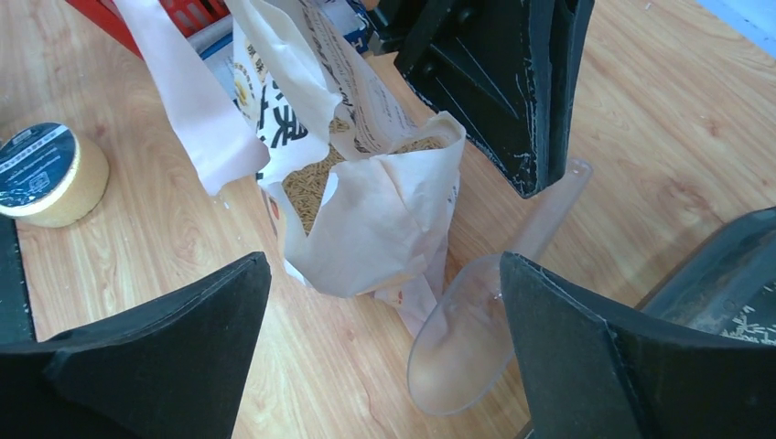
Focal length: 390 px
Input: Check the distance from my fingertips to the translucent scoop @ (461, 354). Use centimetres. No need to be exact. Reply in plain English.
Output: Measured from the fingertips, the translucent scoop @ (461, 354) is 19 centimetres away.
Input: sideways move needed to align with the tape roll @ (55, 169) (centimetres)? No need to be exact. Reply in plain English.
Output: To be in line with the tape roll @ (55, 169), the fingertips should slide 32 centimetres left.
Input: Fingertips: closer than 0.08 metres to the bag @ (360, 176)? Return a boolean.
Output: true
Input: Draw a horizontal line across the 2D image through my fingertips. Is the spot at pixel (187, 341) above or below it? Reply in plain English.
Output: The spot at pixel (187, 341) appears below the fingertips in the 2D image.
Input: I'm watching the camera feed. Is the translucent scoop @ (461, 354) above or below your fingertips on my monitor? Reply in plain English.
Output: The translucent scoop @ (461, 354) appears below the fingertips in the 2D image.
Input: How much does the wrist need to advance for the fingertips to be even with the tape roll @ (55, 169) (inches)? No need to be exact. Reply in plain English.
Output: The axial distance from the jaws to the tape roll @ (55, 169) is 8 inches.
